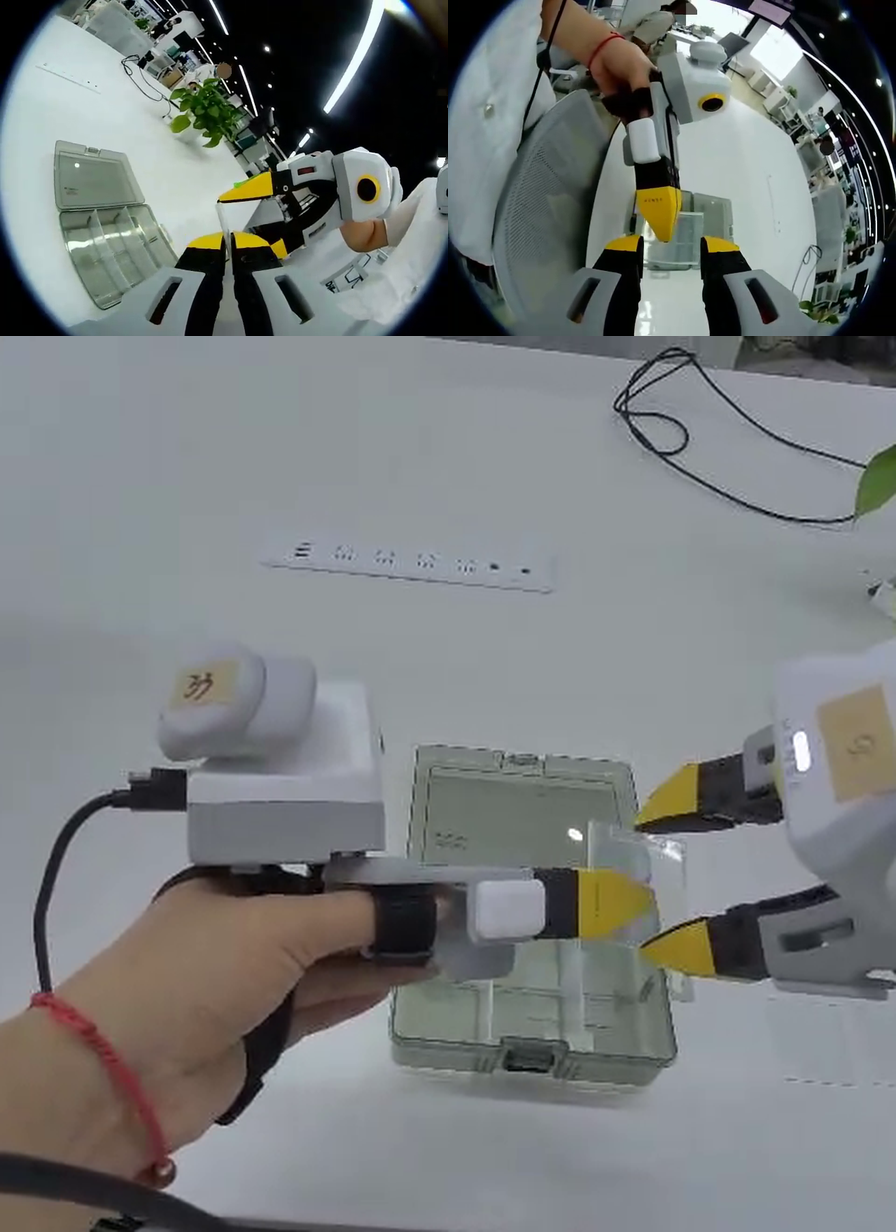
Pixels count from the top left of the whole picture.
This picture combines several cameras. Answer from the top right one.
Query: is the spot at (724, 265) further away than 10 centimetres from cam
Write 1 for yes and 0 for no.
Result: 0
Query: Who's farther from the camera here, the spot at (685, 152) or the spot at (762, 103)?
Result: spot at (762, 103)
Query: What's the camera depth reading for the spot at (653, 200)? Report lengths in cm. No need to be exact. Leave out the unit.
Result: 10
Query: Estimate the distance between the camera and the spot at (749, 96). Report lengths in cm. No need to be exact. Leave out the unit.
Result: 298
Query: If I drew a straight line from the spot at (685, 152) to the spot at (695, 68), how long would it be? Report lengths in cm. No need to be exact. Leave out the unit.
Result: 30
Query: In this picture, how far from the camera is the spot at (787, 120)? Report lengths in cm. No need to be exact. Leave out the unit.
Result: 241
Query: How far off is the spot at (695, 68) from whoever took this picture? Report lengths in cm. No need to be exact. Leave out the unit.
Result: 11
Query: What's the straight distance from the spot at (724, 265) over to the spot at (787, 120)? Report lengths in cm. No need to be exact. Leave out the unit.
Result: 362
